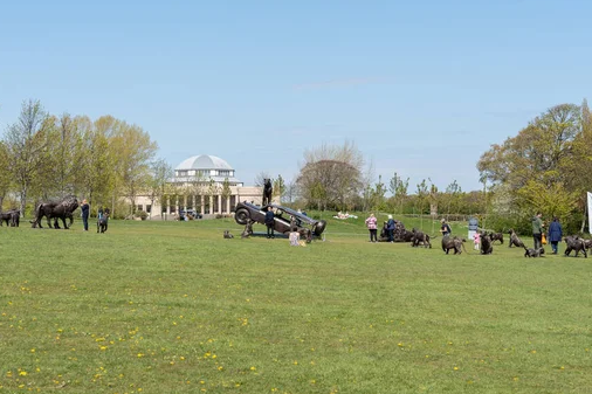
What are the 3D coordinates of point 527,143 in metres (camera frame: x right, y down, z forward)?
(22.39, -5.22, 74.31)

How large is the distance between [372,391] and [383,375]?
872 mm

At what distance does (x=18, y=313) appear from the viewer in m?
14.5

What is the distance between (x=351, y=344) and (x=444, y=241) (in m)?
22.8

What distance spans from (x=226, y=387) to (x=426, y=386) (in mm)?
2856

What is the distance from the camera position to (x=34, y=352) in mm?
11677

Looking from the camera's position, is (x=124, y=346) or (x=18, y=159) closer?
(x=124, y=346)

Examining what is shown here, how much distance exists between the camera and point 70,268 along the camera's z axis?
20525mm

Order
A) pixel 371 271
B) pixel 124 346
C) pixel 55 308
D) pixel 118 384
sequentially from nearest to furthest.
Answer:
1. pixel 118 384
2. pixel 124 346
3. pixel 55 308
4. pixel 371 271

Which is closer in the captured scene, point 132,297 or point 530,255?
point 132,297

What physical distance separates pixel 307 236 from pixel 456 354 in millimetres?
26406

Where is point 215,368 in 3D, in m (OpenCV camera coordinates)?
(-1.19, 2.55, 11.37)

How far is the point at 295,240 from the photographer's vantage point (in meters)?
34.7

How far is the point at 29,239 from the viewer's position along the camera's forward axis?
2703 cm

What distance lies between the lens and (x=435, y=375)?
11.6 metres

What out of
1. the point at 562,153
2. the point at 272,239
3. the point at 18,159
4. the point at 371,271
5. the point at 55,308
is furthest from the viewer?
the point at 562,153

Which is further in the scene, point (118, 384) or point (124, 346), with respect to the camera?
point (124, 346)

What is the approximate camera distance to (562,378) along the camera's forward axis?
1184 cm

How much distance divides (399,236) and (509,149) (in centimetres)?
3665

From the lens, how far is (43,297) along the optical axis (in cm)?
1629

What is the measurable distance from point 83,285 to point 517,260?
20.3 metres

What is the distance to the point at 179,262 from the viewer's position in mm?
23444

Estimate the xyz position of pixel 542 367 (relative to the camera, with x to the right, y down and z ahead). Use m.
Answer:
(3.99, 2.77, 12.49)
